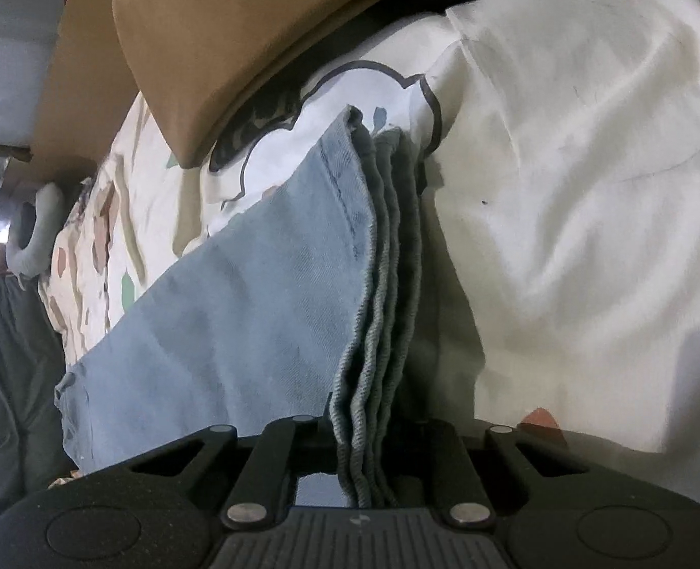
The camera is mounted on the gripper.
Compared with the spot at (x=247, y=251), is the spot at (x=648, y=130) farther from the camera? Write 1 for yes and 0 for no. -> 0
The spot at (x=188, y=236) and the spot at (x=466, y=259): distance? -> approx. 211 mm
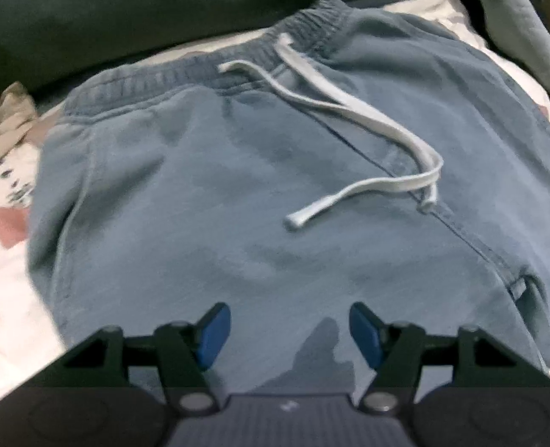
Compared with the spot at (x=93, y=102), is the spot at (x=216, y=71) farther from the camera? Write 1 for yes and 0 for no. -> 1
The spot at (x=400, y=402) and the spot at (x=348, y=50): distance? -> approx. 283 mm
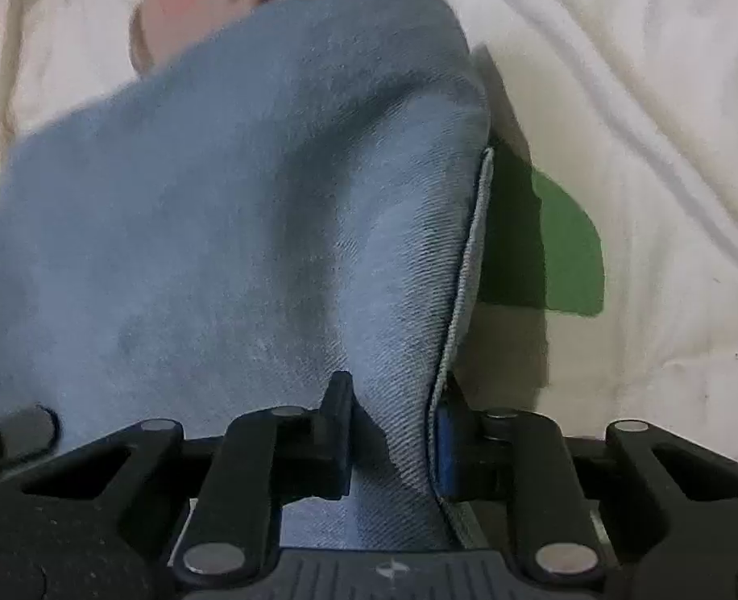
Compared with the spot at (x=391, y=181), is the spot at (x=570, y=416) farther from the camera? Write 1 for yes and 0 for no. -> 1
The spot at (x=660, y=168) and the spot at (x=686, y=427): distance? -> approx. 78 mm
